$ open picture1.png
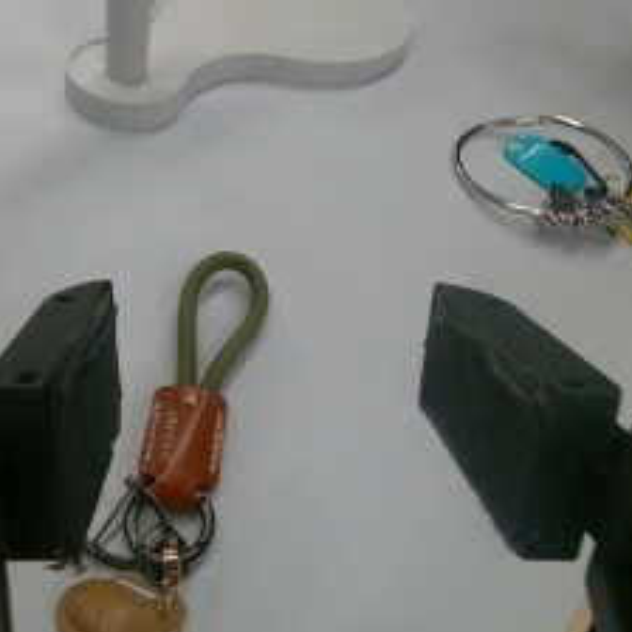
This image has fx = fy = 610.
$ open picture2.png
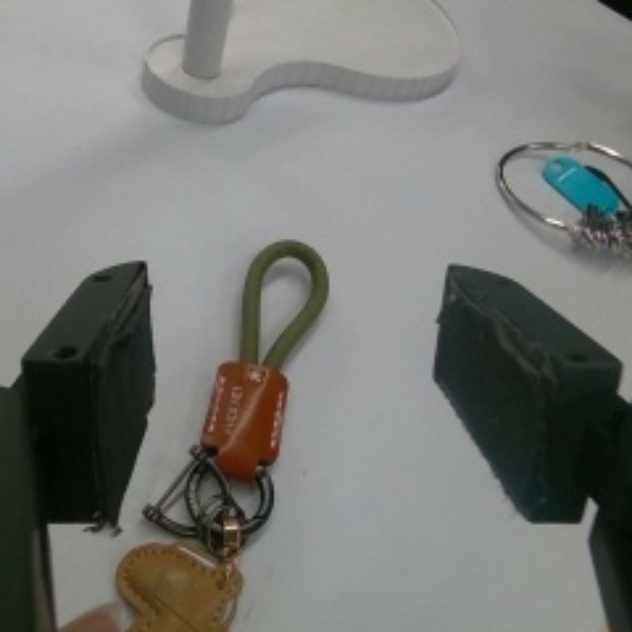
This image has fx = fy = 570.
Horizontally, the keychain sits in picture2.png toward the right.
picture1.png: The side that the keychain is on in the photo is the left.
